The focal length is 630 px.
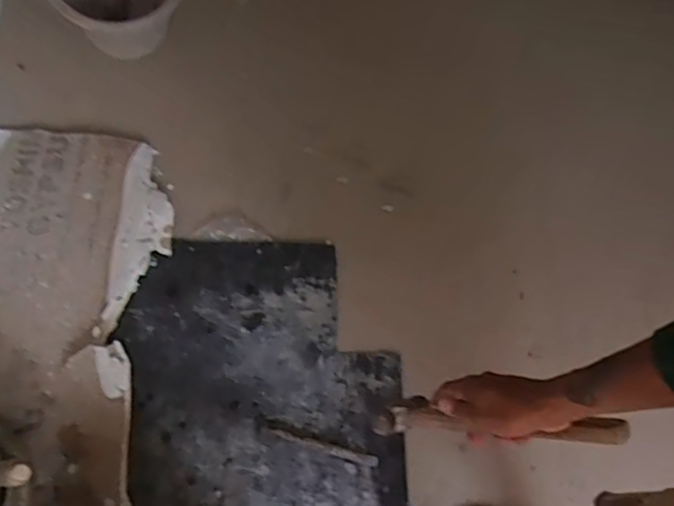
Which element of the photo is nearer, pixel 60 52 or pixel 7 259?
pixel 7 259

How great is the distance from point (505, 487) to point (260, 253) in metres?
0.57

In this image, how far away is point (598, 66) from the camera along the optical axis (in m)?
1.65

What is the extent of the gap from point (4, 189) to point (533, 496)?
1.04 meters

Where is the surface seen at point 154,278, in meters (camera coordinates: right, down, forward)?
(-0.325, 0.045, 1.101)

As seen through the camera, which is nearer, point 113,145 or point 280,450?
point 280,450

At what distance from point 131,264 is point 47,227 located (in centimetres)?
16.6

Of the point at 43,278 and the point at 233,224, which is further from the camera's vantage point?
the point at 233,224

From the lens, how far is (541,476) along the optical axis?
1.05 meters

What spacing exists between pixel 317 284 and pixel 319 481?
33.1 centimetres

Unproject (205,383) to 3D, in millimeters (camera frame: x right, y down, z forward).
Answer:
(-222, 220, 1046)

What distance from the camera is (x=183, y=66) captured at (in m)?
1.24

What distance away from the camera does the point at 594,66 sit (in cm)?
166.1

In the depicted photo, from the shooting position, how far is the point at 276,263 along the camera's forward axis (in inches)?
44.56

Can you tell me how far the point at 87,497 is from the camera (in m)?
0.92

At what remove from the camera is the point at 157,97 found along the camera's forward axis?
1246 millimetres

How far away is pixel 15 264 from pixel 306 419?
555 millimetres

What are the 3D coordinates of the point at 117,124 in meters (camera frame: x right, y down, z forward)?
(-0.448, -0.262, 1.259)

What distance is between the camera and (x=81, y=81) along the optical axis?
1204 mm

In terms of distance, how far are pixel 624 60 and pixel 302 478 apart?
4.165 feet

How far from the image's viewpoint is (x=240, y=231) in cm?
113.6
